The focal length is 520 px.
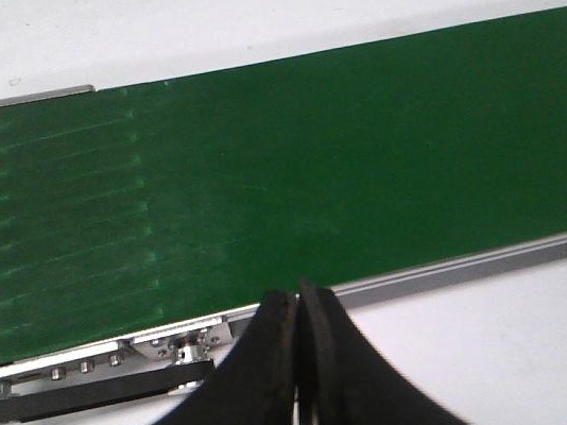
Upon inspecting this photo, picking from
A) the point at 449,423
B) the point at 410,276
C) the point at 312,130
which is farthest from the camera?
the point at 312,130

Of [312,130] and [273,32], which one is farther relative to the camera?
[273,32]

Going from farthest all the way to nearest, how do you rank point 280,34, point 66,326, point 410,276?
1. point 280,34
2. point 410,276
3. point 66,326

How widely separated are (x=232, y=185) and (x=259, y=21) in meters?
0.19

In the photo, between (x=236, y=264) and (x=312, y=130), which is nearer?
(x=236, y=264)

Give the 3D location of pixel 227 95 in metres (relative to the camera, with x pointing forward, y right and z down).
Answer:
(0.317, -0.034, -0.072)

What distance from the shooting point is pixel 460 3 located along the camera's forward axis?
0.43m

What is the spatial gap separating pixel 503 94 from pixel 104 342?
0.27m

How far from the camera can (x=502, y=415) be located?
31.7cm

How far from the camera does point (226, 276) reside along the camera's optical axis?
276 millimetres

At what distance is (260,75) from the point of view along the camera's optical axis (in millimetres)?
322

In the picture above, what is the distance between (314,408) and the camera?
0.304 feet

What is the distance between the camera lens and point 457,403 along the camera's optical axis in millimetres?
319

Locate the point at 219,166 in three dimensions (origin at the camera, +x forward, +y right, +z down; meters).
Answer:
(0.300, -0.037, -0.027)

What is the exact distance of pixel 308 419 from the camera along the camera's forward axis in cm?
10.2

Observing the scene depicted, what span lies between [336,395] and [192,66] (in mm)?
367

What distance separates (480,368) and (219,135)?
21.6cm

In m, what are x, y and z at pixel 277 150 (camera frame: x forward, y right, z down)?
(0.304, -0.003, -0.036)

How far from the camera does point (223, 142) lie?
1.002 feet

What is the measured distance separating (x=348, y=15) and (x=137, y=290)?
28.7 cm

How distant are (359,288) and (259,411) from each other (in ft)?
0.72

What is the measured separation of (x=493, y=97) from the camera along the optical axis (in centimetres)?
31.9

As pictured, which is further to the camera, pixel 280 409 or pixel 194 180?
pixel 194 180
